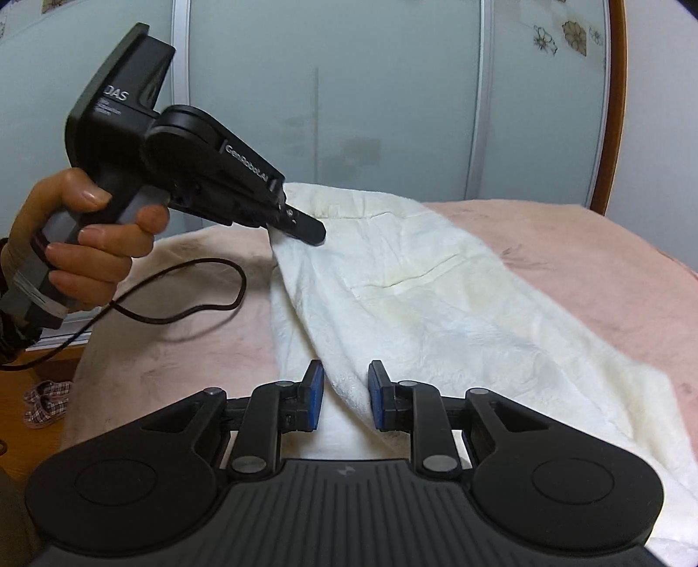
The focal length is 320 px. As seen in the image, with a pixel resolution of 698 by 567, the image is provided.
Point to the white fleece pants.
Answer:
(418, 296)

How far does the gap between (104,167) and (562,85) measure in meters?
1.427

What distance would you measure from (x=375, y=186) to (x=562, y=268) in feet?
2.107

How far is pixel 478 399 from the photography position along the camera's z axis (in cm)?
8.3

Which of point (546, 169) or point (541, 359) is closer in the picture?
point (541, 359)

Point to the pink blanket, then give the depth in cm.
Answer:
[588,248], 37.8 cm

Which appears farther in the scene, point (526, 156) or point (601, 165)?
point (601, 165)

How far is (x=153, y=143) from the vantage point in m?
0.132

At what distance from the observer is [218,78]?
583 millimetres

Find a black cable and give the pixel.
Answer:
(183, 313)

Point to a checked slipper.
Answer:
(46, 404)

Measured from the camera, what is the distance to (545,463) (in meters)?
0.052

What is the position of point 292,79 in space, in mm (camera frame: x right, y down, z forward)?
(-137, -510, 642)

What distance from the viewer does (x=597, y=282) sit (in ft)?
0.988

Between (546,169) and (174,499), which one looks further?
(546,169)

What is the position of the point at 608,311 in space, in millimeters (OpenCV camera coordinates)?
(264, 17, 256)

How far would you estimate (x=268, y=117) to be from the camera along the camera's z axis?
67.9 centimetres

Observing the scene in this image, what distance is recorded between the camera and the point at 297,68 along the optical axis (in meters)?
0.630

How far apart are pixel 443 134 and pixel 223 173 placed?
2.831 ft

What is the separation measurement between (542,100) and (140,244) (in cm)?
129.8

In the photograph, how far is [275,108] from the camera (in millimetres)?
672
